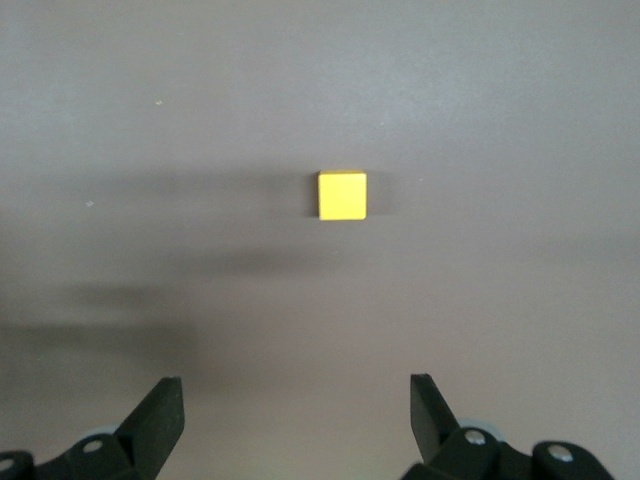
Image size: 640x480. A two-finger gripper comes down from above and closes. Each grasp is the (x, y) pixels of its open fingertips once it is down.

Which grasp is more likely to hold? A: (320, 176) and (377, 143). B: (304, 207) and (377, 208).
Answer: B

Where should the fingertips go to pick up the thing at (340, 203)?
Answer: [[310, 193], [371, 193]]

